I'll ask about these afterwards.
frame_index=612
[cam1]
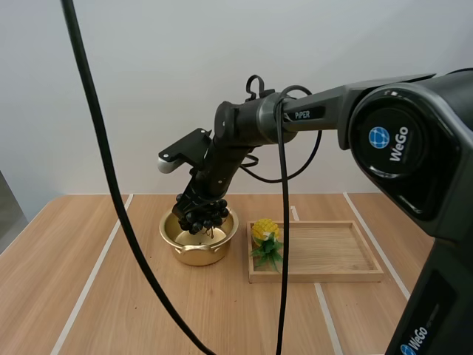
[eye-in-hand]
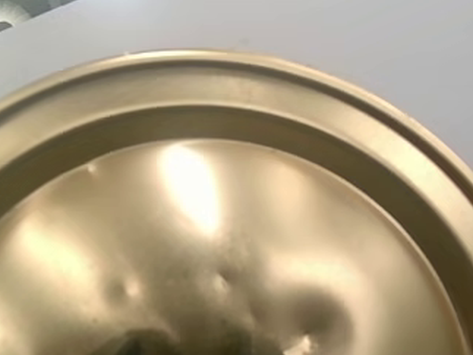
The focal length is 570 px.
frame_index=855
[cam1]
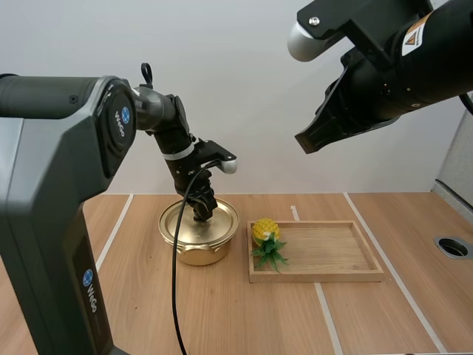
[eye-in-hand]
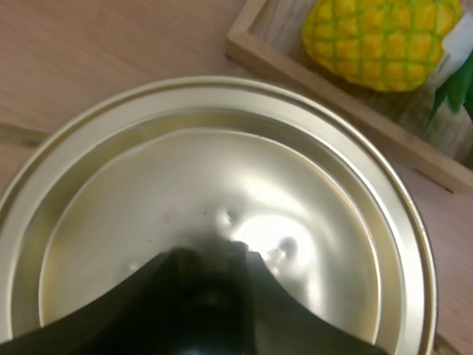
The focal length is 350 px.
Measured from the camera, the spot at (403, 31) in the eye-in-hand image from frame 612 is 469 mm away.
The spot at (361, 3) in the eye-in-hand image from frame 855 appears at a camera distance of 138 mm.
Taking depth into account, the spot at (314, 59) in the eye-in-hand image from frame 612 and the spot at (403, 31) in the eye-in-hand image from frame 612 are 78 mm apart.
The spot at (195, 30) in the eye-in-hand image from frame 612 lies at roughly 451 mm from the camera.
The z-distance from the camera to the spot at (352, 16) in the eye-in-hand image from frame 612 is 465 mm.
